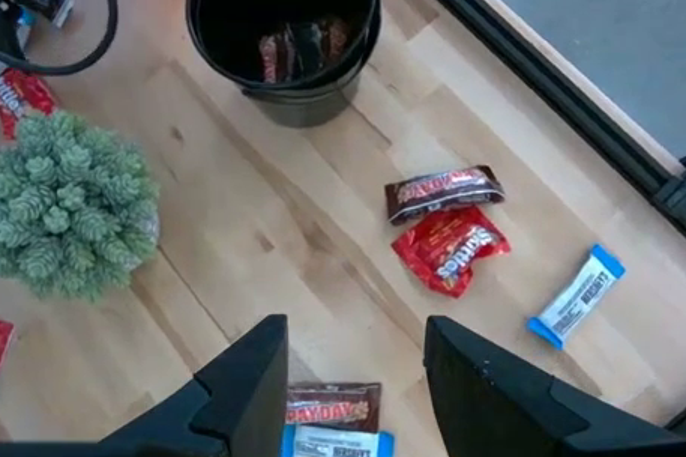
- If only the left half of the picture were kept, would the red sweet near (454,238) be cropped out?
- Yes.
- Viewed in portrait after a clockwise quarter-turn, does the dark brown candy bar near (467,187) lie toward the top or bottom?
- Bottom.
